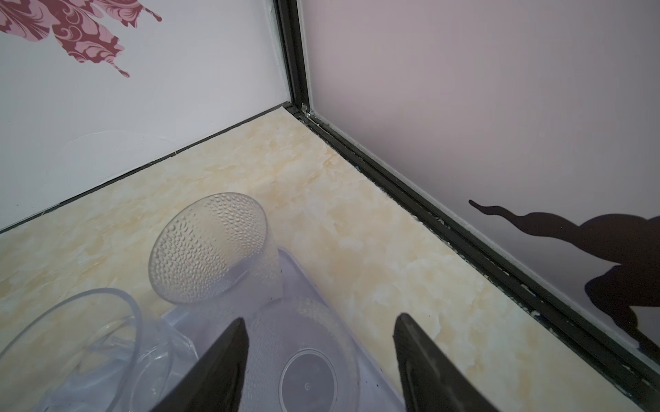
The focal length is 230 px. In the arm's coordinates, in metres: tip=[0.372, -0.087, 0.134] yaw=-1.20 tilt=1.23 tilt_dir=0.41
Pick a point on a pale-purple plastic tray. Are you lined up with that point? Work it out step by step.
Pale-purple plastic tray: at (381, 398)
Where the gripper would land if it went straight down: (337, 375)
Offset right in the image ≈ 0.030 m
Offset up in the image ≈ -0.013 m
Image right, in the arm's axes = (cos(yaw), sin(yaw)) = (cos(-1.20), sin(-1.20)) = (0.362, -0.932)
Image up, in the arm's axes = (-sin(yaw), cos(yaw)) = (0.932, 0.362)
Move = offset right × image right + offset up × image up = 0.030 × (0.362, -0.932) + (-0.013) × (0.932, 0.362) = (-0.001, -0.033) m
New position = tip + move = (0.372, -0.087) + (-0.001, -0.033) = (0.371, -0.120) m
Length of the move = √((-0.001)² + (-0.033)²) = 0.033 m
Lined up (within 0.02 m)? 0.033 ≥ 0.02, so no
